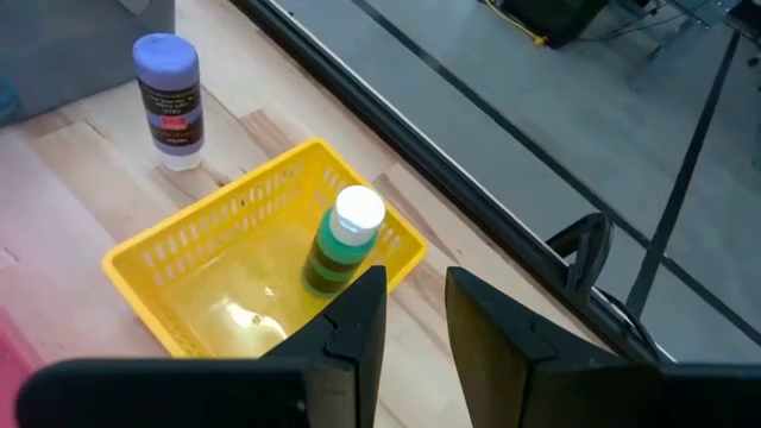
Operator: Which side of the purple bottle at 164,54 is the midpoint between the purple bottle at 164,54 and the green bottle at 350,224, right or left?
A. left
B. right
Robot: B
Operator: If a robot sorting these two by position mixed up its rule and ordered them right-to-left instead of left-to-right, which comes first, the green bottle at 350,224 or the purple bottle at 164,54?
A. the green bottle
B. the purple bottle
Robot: A
